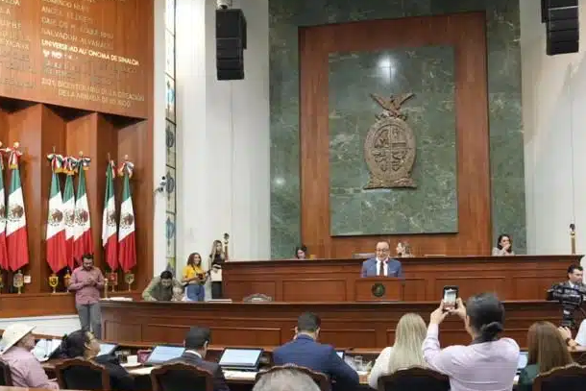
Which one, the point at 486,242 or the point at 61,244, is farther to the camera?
the point at 486,242

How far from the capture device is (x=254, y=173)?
11384 mm

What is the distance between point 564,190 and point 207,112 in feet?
21.0

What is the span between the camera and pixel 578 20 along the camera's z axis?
8.67 m

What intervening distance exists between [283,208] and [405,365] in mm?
8116

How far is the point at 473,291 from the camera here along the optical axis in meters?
7.00

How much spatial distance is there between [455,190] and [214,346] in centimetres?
665

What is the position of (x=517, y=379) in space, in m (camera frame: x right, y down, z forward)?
(1.42, 1.17, 3.39)

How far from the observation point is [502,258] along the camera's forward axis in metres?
7.05

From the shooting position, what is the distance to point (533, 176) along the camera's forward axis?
10.4m

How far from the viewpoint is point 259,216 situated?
11351 millimetres

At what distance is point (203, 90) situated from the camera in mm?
10302

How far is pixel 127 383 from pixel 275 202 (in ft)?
25.9

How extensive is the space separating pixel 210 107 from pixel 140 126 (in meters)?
1.65

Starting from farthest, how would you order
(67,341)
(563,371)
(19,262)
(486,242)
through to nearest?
(486,242) → (19,262) → (67,341) → (563,371)

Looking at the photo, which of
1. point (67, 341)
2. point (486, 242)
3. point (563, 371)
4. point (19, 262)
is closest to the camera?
point (563, 371)

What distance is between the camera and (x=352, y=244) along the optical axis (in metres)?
10.9

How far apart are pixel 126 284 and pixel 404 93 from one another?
631 centimetres

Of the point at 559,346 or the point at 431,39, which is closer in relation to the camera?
the point at 559,346

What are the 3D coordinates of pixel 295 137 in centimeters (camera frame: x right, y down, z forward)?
(8, -110, 1152)

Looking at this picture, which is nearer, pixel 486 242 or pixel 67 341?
pixel 67 341

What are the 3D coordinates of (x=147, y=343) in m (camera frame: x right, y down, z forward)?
(-1.55, 1.61, 6.05)

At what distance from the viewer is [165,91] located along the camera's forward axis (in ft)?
31.8
